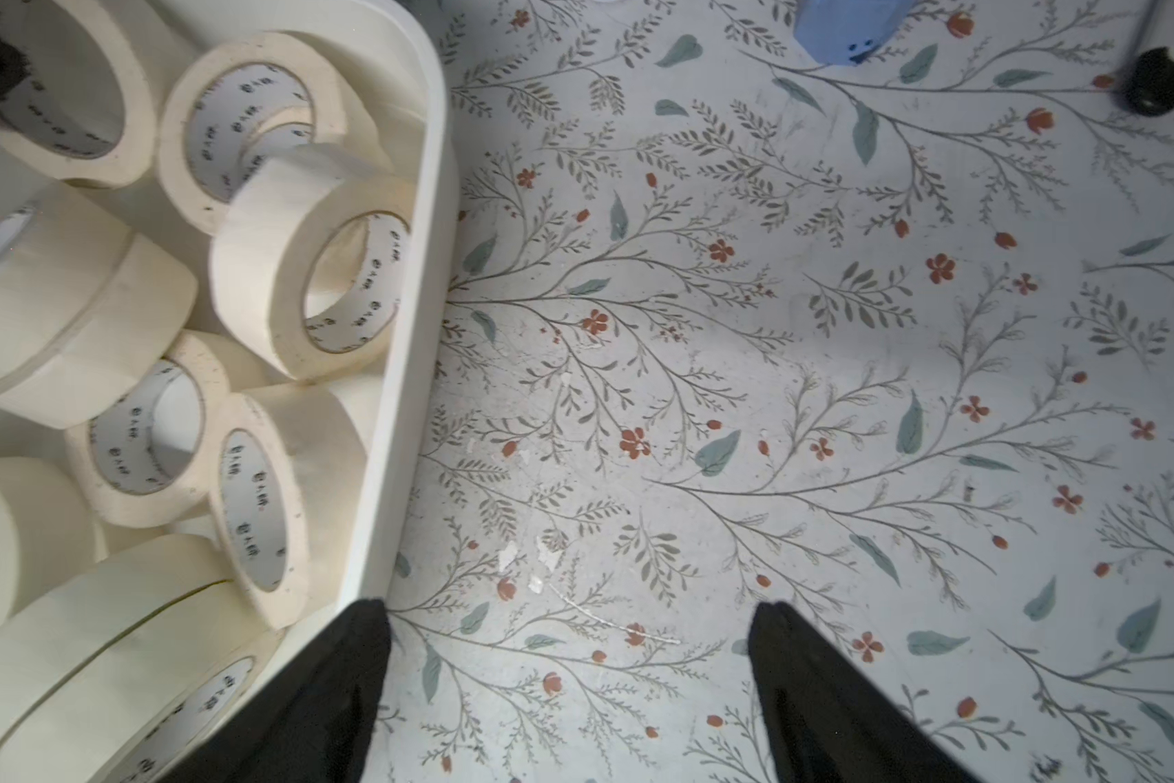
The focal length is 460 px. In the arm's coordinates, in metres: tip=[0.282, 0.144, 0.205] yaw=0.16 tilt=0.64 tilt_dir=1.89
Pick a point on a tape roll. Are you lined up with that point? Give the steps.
Tape roll: pixel (260, 98)
Going straight down, the gripper lands at: (613, 506)
Gap right in the picture: about -0.218 m
Gap up in the picture: about 0.235 m
Picture right, in the arm's axes = (cos(yaw), sin(yaw)) = (cos(0.16), sin(0.16)) = (0.987, 0.159)
Picture up, in the arm's axes = (-sin(yaw), cos(yaw)) = (-0.159, 0.987)
Move = gap right * picture right + gap up * picture up = -0.218 * (0.987, 0.159) + 0.235 * (-0.159, 0.987) = (-0.253, 0.197) m
Goal = tip + move = (0.282, 0.144) + (-0.253, 0.197) = (0.029, 0.341) m
Length of the move = sqrt((-0.253)^2 + 0.197^2) = 0.321 m
Lined up (within 0.02 m)? 0.321 >= 0.02, so no
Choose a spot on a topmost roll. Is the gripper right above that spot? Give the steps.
Topmost roll: pixel (72, 121)
Going straight down, the gripper lands at: (613, 506)
Gap right in the picture: about -0.329 m
Gap up in the picture: about 0.216 m
Picture right, in the arm's axes = (cos(yaw), sin(yaw)) = (cos(0.16), sin(0.16)) = (0.987, 0.159)
Picture up, in the arm's axes = (-sin(yaw), cos(yaw)) = (-0.159, 0.987)
Move = gap right * picture right + gap up * picture up = -0.329 * (0.987, 0.159) + 0.216 * (-0.159, 0.987) = (-0.359, 0.161) m
Goal = tip + move = (0.282, 0.144) + (-0.359, 0.161) = (-0.077, 0.305) m
Length of the move = sqrt((-0.359)^2 + 0.161^2) = 0.393 m
Lined up (within 0.02 m)? 0.393 >= 0.02, so no
